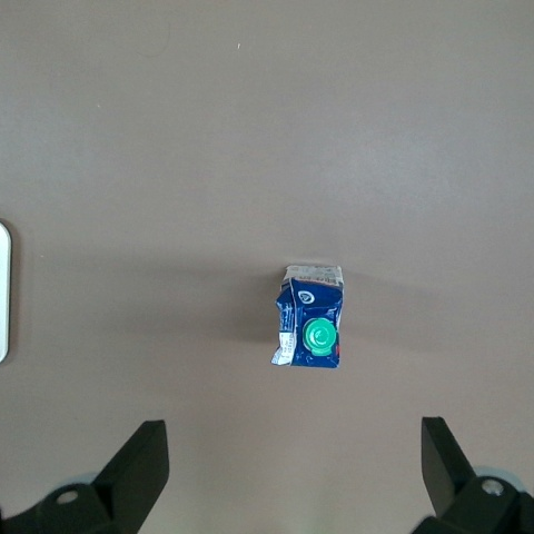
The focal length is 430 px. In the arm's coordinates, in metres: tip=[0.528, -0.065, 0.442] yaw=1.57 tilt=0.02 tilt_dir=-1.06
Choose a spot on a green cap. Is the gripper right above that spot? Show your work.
Green cap: pixel (318, 330)
Going straight down, the gripper lands at: (314, 294)
Error right in the image ≈ 0.004 m
Error up in the image ≈ -0.032 m
Image right, in the arm's axes = (cos(yaw), sin(yaw)) = (cos(1.57), sin(1.57)) = (0.001, 1.000)
Image up, in the arm's axes = (-sin(yaw), cos(yaw)) = (-1.000, 0.001)
Move = error right × image right + error up × image up = 0.004 × (0.001, 1.000) + (-0.032) × (-1.000, 0.001) = (0.032, 0.004) m
New position = tip + move = (0.528, -0.065) + (0.032, 0.004) = (0.560, -0.061) m
Distance to move = √(0.032² + 0.004²) = 0.032 m
Lined up (within 0.02 m)? 0.032 ≥ 0.02, so no
